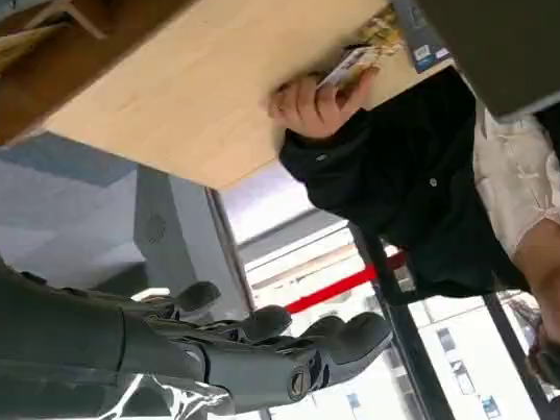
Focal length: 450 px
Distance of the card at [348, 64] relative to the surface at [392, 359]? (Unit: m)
It's about 3.252 m.
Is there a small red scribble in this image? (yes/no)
no
